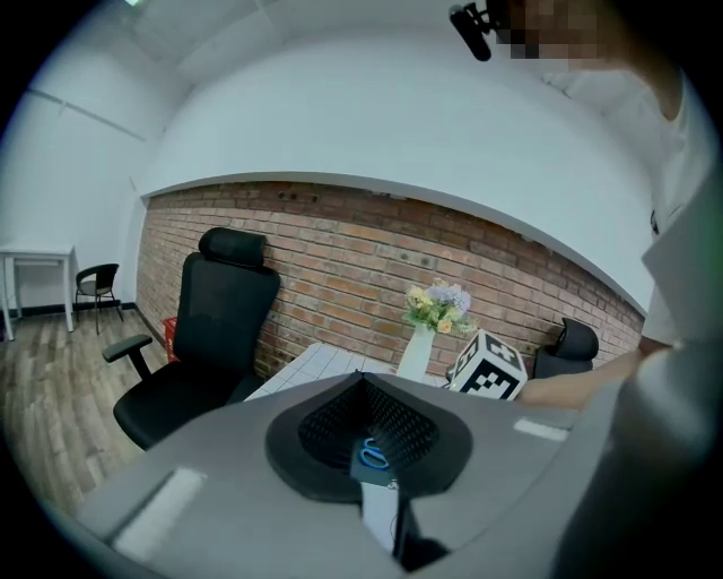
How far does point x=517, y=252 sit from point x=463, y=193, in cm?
38.0 centimetres.
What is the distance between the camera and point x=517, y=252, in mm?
573 millimetres.
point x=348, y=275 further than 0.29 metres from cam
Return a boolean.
True
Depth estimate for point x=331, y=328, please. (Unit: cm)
71.6 centimetres.
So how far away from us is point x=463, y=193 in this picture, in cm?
48.1 centimetres.
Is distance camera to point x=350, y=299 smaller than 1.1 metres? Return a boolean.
True
